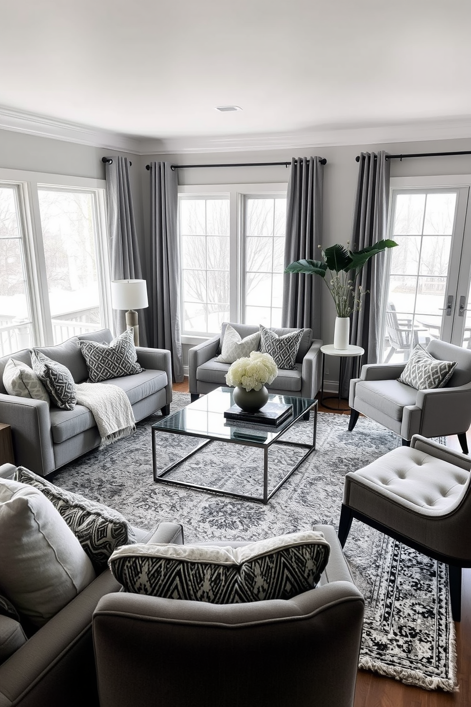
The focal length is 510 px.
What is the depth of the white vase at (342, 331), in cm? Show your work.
Opposite edges: (342, 317), (340, 350)
Physical size ~ 31.5 cm
Size in pixels = sqrt((342 - 340)**2 + (350 - 317)**2) = 33 px
Depth = focal length * physical size / size in pixels = 510 * 31.5 / 33 = 486.8 cm
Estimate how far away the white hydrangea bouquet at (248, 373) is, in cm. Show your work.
Opposite edges: (227, 371), (278, 371)
Physical size ~ 34.9 cm
Size in pixels = 278 - 227 = 51 px
Depth = focal length * physical size / size in pixels = 510 * 34.9 / 51 = 349.0 cm
